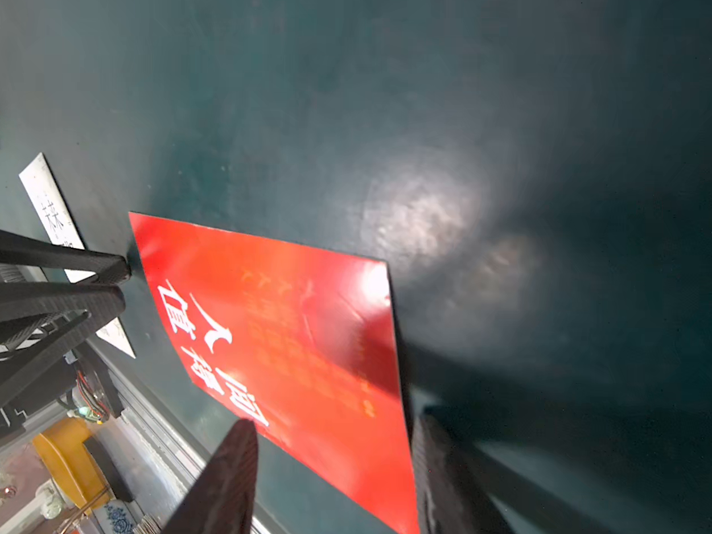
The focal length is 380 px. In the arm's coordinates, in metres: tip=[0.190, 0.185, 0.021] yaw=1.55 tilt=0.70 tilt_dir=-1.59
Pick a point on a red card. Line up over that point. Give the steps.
Red card: at (277, 313)
Going straight down, the gripper lands at: (369, 392)
Offset right in the picture ≈ -0.037 m
Offset up in the picture ≈ 0.007 m
Picture right, in the arm's axes = (cos(yaw), sin(yaw)) = (cos(1.55), sin(1.55)) = (0.021, 1.000)
Picture up, in the arm's axes = (-sin(yaw), cos(yaw)) = (-1.000, 0.021)
Move = offset right · picture right + offset up · picture up = -0.037 · (0.021, 1.000) + 0.007 · (-1.000, 0.021) = (-0.008, -0.037) m
Target = tip + move = (0.190, 0.185) + (-0.008, -0.037) = (0.182, 0.148) m
Distance to move = √((-0.008)² + (-0.037)²) = 0.038 m
Lined up to begin with (within 0.02 m)? 0.038 ≥ 0.02, so no
